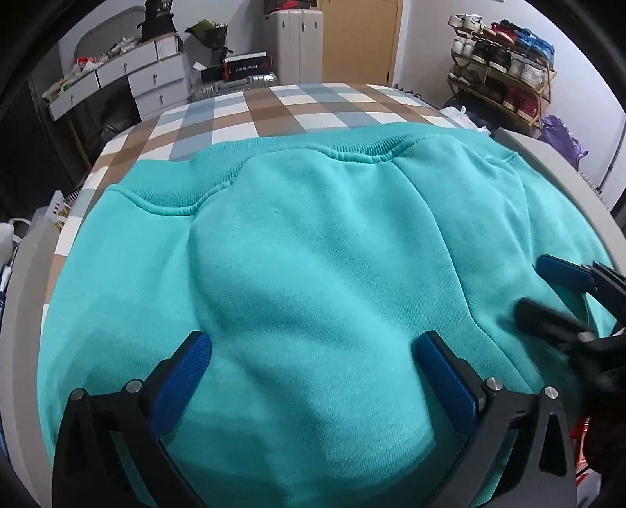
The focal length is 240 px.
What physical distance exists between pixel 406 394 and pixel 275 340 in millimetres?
57

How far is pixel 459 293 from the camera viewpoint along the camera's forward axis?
10.6 cm

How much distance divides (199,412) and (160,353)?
3.2cm

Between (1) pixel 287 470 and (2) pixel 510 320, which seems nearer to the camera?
(1) pixel 287 470

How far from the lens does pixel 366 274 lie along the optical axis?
0.364 ft

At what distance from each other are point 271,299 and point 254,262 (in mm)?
20

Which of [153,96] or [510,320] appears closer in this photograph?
[510,320]

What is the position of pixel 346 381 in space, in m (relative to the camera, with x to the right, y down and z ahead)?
(0.012, 0.043, 0.082)

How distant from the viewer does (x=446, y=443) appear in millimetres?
67

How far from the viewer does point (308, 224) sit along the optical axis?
0.120 m

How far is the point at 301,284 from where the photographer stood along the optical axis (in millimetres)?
99

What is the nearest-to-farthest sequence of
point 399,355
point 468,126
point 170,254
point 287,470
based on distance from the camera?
point 287,470 < point 399,355 < point 170,254 < point 468,126

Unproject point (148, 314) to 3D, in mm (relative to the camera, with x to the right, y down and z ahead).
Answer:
(-82, 24, 99)

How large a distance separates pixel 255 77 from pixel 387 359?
1177 mm

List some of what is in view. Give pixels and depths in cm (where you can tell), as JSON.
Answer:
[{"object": "bed", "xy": [274, 106]}, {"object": "pale suitcase", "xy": [297, 39]}, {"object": "ribbed band", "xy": [264, 144]}, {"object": "shoe rack", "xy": [505, 67]}, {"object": "sweatshirt", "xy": [313, 254], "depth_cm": 11.2}]

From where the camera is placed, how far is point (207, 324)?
0.102 m

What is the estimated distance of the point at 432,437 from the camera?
0.070 m

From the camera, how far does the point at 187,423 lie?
0.073m
